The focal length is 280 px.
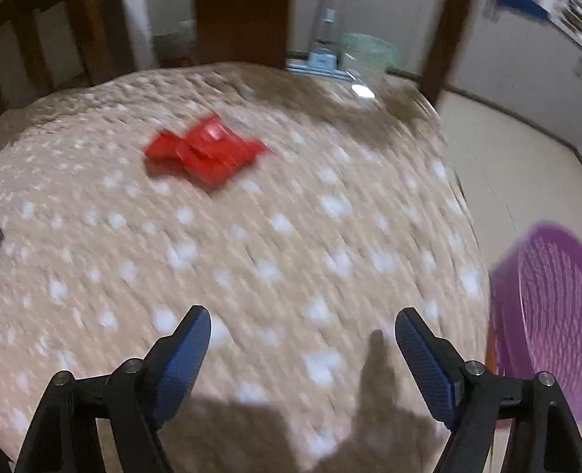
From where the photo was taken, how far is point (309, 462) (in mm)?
90

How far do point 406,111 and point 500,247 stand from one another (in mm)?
698

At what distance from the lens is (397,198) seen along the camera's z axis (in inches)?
6.86

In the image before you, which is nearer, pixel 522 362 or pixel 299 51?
pixel 522 362

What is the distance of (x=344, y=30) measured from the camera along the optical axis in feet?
3.44

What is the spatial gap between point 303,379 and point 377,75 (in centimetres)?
127.3

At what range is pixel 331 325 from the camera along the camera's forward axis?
0.13m

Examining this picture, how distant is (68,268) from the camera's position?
136mm

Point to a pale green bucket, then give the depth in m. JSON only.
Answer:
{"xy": [366, 56], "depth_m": 0.967}

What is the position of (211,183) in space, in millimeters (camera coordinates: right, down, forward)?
(-53, -35, 176)

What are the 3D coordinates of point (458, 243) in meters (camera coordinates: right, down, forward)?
(0.105, 0.005, 0.151)

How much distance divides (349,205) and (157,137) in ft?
0.51

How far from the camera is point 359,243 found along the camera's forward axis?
0.15 metres

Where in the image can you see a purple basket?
[565, 325]

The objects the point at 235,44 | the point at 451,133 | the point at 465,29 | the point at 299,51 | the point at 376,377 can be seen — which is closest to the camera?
the point at 376,377

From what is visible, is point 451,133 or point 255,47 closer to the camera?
point 255,47

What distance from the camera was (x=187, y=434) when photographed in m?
0.10

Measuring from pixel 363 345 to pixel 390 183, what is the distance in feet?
0.37

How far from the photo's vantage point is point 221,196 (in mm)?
171
